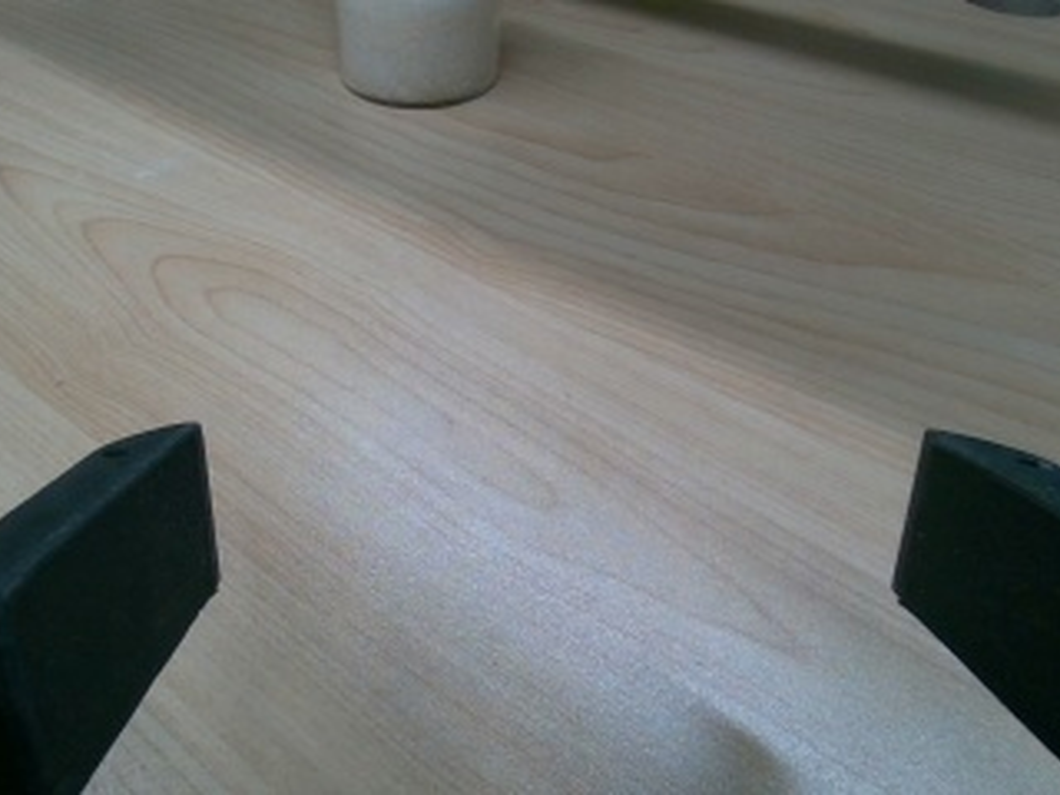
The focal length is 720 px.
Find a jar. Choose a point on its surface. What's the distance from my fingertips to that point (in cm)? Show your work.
Where the fingertips would meet: pixel (547, 439), depth ≈ 11.2 cm
Jar: pixel (422, 51), depth ≈ 24.8 cm
Forward = object depth - fingertip depth = 24.8 - 11.2 = 13.6 cm
Right of the fingertips ≈ -3.2 cm
Down from the fingertips ≈ -12.6 cm
Total distance = √(forward² + right² + down²) = √(13.6² + (-3.2)² + (-12.6)²) = 18.8 cm
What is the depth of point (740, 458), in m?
0.155
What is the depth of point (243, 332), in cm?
17.4
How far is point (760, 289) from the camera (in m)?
0.193
